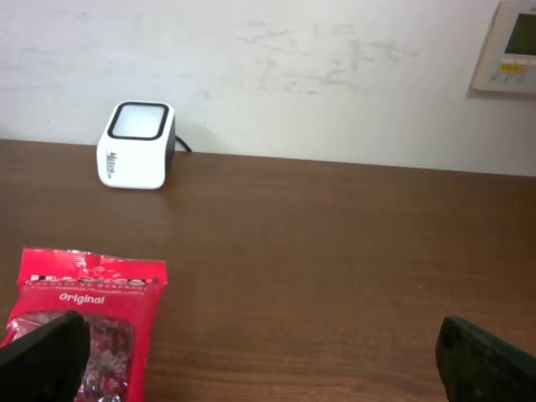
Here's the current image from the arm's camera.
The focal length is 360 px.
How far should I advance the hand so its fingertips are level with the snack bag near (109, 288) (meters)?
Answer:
0.146 m forward.
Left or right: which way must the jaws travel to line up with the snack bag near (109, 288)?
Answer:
Looks like left.
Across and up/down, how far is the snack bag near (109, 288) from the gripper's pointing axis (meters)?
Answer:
The gripper should go 0.115 m left and 0.102 m down.
